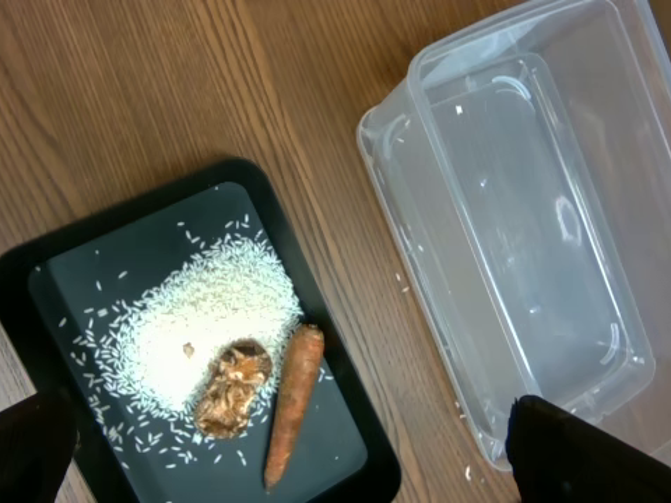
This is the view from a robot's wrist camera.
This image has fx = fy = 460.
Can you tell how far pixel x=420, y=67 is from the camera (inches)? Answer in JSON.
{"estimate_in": 10.7}
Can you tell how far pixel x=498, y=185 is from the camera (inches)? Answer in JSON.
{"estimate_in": 15.8}
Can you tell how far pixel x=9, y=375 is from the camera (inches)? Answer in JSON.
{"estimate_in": 11.2}
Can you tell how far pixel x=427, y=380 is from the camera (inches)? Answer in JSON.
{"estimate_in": 15.0}
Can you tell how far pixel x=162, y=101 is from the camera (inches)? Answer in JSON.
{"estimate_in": 12.6}
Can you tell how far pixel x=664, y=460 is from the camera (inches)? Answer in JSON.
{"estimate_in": 12.6}
